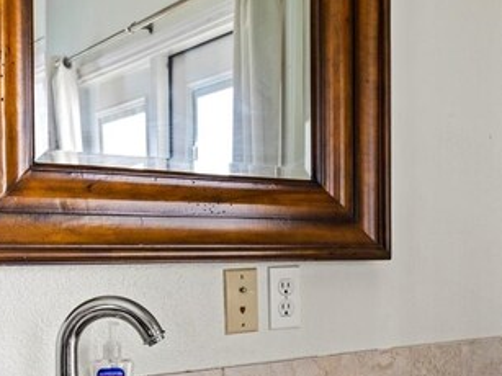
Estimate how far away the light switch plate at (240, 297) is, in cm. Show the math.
Endpoints: (240, 268), (242, 333)
True size ~ 11.5 cm
Size in pixels = sqrt((242 - 240)**2 + (333 - 268)**2) = 65 px
Focal length ~ 830 px
Depth = focal length * true size / size in pixels = 830 * 11.5 / 65 = 146.8 cm
